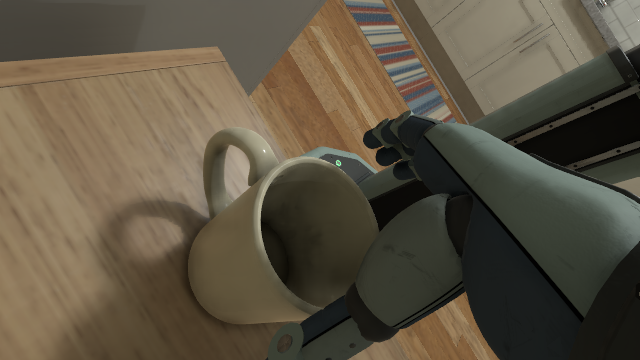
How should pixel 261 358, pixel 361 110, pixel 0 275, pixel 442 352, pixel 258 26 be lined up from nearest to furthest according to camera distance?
pixel 0 275
pixel 261 358
pixel 258 26
pixel 442 352
pixel 361 110

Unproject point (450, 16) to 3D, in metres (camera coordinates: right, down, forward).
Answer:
(0.896, -1.122, 2.163)

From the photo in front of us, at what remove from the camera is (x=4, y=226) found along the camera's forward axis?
15.4cm

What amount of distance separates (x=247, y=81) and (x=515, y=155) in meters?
0.568

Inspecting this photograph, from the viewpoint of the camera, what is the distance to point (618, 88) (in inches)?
19.28

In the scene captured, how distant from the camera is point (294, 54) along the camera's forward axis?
1.391 metres

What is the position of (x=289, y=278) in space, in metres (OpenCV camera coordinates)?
(-0.022, 0.072, 0.229)

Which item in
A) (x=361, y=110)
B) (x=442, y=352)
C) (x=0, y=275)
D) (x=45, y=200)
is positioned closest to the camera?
(x=0, y=275)

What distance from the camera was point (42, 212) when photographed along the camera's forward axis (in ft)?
0.543

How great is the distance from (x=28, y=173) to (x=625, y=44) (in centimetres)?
308.1

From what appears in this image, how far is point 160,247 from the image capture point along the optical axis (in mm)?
194

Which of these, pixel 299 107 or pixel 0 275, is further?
pixel 299 107

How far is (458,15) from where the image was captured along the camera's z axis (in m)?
2.133

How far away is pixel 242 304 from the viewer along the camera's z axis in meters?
0.156

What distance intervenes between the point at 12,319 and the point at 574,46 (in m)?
2.503

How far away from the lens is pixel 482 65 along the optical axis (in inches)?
84.89

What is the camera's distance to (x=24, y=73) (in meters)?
0.184

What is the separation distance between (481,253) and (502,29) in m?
2.470

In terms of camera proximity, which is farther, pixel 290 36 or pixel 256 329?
pixel 290 36

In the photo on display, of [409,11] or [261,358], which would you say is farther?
[409,11]

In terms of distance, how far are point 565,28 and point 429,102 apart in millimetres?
835

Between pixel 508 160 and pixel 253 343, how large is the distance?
0.193m

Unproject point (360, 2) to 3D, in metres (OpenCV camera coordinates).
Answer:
(0.261, -1.143, 2.030)
